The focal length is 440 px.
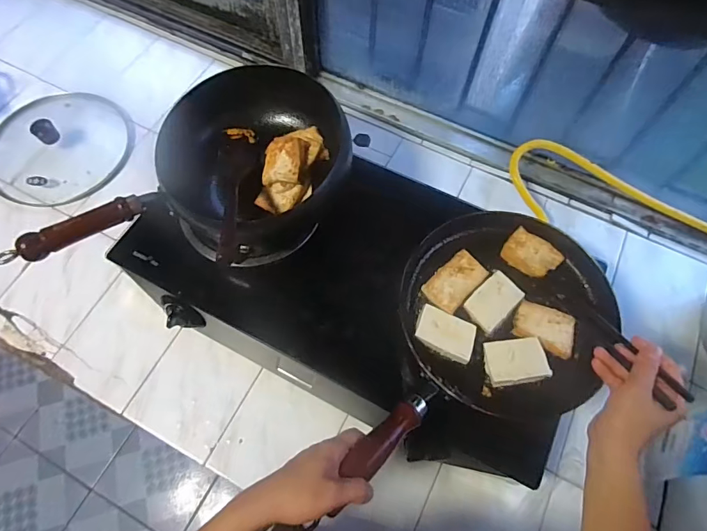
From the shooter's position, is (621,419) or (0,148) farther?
(0,148)

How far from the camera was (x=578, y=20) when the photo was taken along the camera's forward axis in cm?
66.7

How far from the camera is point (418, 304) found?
61.2 cm

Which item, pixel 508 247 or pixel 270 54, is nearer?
pixel 508 247

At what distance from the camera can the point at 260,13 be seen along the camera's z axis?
34.02 inches

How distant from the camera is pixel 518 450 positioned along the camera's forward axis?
574mm

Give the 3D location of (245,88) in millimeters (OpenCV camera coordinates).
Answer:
(-176, -286, 713)

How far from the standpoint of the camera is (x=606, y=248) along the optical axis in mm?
770

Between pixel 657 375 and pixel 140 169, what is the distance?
86.5cm

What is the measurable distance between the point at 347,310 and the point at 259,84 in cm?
41.7

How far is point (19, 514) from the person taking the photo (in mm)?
1184

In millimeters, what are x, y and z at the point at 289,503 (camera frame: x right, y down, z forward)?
(-56, 211, 390)

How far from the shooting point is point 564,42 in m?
0.699

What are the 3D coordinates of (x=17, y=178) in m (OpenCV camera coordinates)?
(-0.609, -0.157, 0.796)

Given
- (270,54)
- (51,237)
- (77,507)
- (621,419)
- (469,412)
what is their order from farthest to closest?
(77,507), (270,54), (469,412), (51,237), (621,419)

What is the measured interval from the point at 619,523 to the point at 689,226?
577 mm

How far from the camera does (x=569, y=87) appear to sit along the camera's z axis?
2.460ft

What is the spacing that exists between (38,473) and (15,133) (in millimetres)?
951

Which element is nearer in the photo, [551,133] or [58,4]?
[551,133]

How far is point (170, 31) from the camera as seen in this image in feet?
3.143

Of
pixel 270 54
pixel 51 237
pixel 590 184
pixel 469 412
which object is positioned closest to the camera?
pixel 51 237

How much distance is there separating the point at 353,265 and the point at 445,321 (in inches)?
6.30

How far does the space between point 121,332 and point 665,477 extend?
0.821 metres
